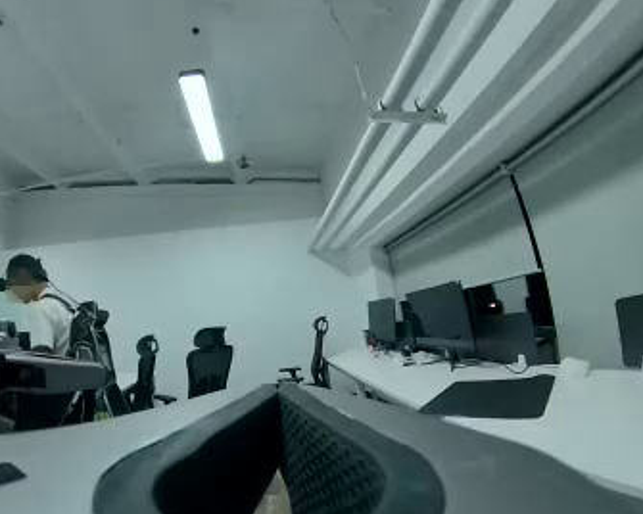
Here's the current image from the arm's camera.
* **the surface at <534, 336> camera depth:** 3.8 ft
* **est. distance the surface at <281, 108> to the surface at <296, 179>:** 4.9 ft
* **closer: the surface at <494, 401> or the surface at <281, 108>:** the surface at <494, 401>
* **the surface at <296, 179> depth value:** 14.2 ft
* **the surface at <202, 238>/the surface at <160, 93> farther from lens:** the surface at <202, 238>
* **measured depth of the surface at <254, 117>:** 9.7 ft
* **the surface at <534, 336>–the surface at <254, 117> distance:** 10.3 ft
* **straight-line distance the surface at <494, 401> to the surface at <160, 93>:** 11.3 ft
